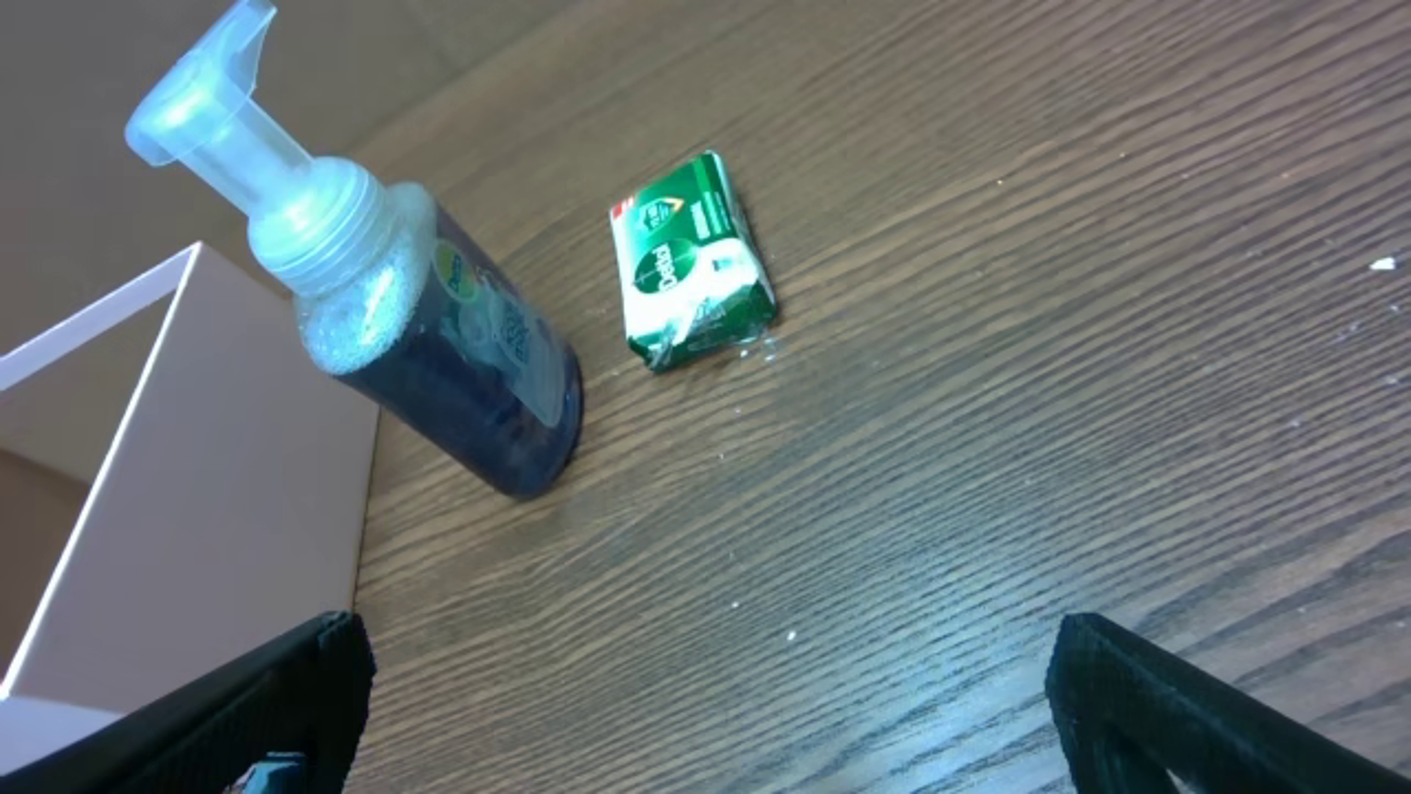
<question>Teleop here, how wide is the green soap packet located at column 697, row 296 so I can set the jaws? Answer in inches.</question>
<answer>That'd be about 2.1 inches.</answer>
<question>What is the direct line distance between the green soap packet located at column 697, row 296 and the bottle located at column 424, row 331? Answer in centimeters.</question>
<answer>Around 9.7 centimeters.</answer>
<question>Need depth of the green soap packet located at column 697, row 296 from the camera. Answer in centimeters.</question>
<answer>It's 26.5 centimeters away.</answer>
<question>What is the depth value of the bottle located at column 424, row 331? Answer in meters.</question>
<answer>Depth: 0.221 meters.</answer>
